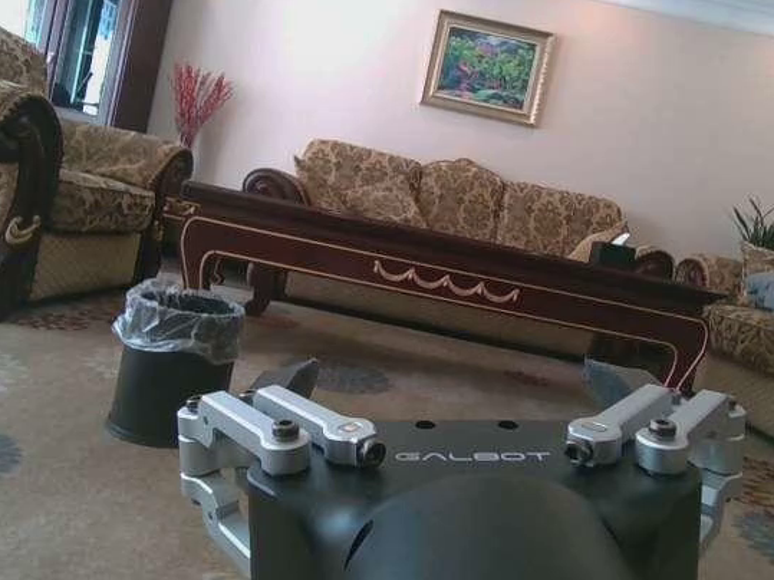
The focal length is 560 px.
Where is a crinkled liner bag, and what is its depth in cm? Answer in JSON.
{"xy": [168, 317], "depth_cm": 103.2}
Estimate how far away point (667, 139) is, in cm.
377.2
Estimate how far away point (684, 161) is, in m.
3.771
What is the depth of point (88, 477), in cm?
89.7
